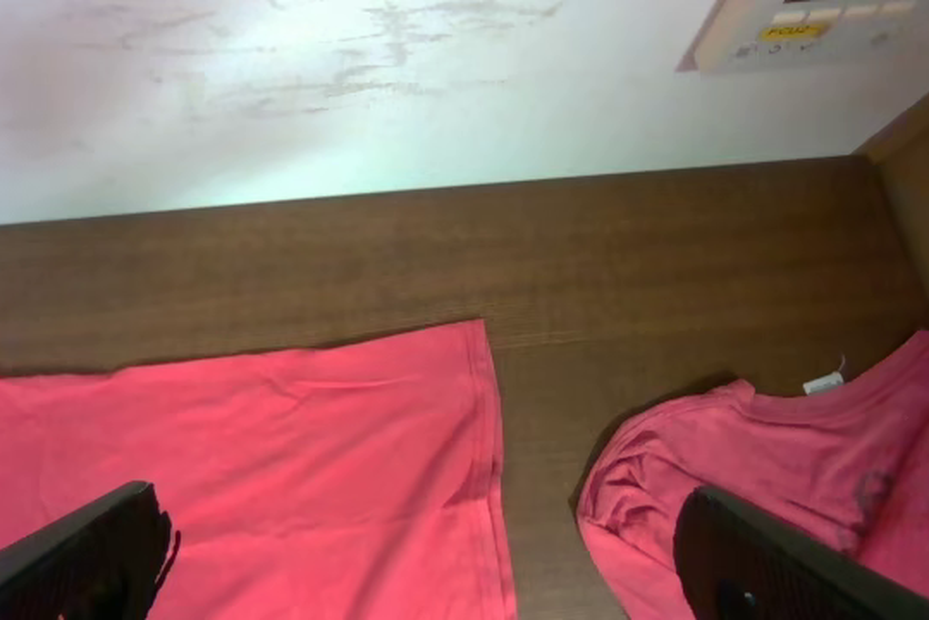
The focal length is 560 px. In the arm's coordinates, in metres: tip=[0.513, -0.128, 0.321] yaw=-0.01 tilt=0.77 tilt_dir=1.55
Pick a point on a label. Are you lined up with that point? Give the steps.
Label: pixel (809, 31)
Going straight down, the gripper lands at: (415, 509)
Offset right in the picture: about 0.232 m
Offset up in the picture: about 0.270 m
Picture right, in the arm's axes = (cos(yaw), sin(yaw)) = (cos(-0.01), sin(-0.01)) = (1.000, -0.010)
Picture up, in the arm's axes = (-sin(yaw), cos(yaw)) = (0.010, 1.000)
Move = offset right * picture right + offset up * picture up = 0.232 * (1.000, -0.010) + 0.270 * (0.010, 1.000) = (0.235, 0.268) m
New position = tip + move = (0.513, -0.128) + (0.235, 0.268) = (0.748, 0.140) m
Distance to move = sqrt(0.235^2 + 0.268^2) = 0.356 m
Lined up (within 0.02 m)? 0.356 >= 0.02, so no
